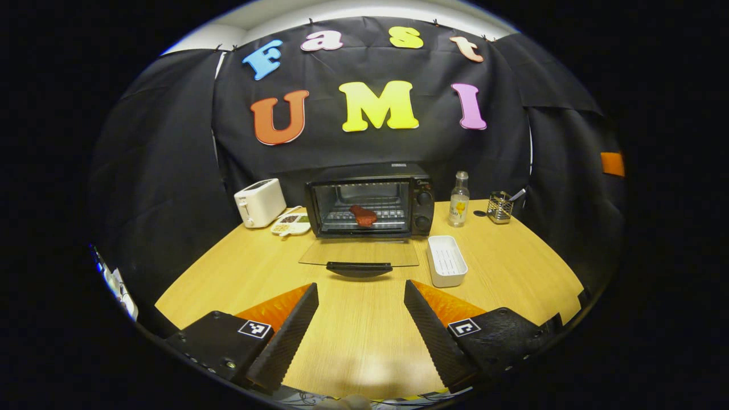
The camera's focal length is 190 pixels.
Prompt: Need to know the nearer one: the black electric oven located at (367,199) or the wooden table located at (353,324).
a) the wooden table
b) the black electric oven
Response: a

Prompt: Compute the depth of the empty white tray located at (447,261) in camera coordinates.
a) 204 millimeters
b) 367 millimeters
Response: b

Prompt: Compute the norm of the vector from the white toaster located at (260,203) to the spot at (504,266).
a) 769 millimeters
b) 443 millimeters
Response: a

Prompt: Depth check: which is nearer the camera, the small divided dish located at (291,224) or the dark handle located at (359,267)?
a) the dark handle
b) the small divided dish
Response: a

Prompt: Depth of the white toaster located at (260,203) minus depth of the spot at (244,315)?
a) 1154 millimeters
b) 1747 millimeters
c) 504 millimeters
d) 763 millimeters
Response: c

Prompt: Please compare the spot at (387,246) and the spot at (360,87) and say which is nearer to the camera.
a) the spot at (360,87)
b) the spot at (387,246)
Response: b

